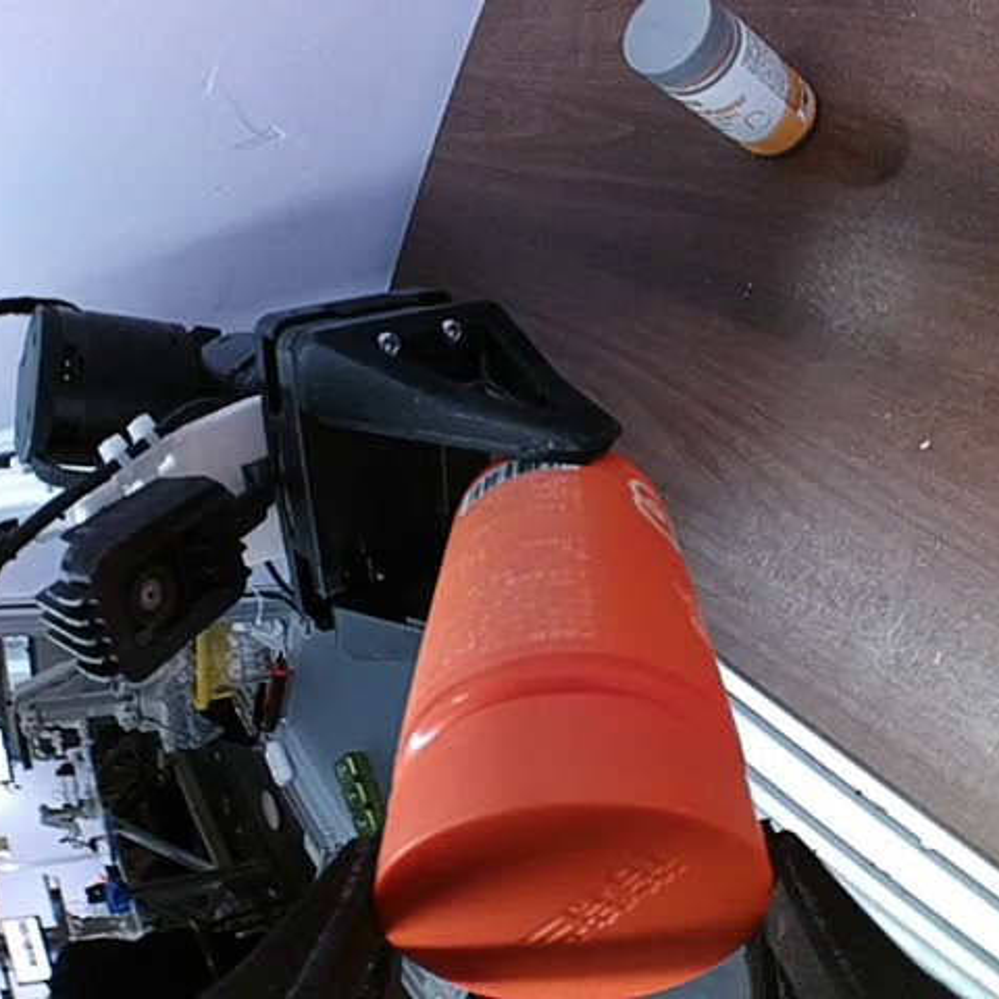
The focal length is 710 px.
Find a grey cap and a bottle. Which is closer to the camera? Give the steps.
Grey cap: pixel (673, 42), depth ≈ 27.2 cm
Bottle: pixel (573, 852), depth ≈ 6.9 cm
Comparison: 6.9 < 27.2
Closer to the camera: bottle
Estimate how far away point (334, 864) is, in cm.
8.2
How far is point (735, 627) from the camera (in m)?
0.378
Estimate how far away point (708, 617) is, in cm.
39.0
